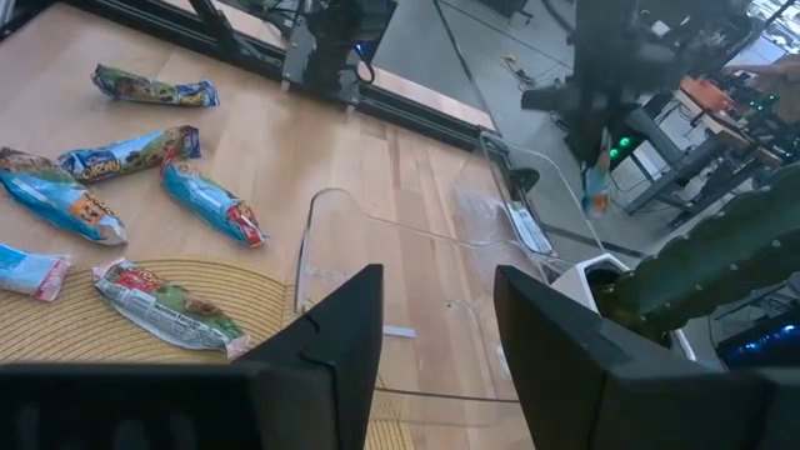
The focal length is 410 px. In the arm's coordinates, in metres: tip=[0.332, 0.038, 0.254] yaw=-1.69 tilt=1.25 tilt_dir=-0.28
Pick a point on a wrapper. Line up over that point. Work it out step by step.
Wrapper: pixel (43, 186)
Spot straight below the gripper: below the picture
Error right in the picture ~ -0.229 m
Error up in the picture ~ 0.199 m
Picture right, in the arm's axes = (cos(yaw), sin(yaw)) = (cos(-1.69), sin(-1.69)) = (-0.119, -0.993)
Picture up, in the arm's axes = (-sin(yaw), cos(yaw)) = (0.993, -0.119)
Move = error right * picture right + error up * picture up = -0.229 * (-0.119, -0.993) + 0.199 * (0.993, -0.119) = (0.225, 0.204) m
Target = tip + move = (0.332, 0.038) + (0.225, 0.204) = (0.557, 0.242) m
Distance to move = sqrt(0.225**2 + 0.204**2) = 0.304 m
Lined up to begin with (within 0.02 m)? 0.304 >= 0.02, so no
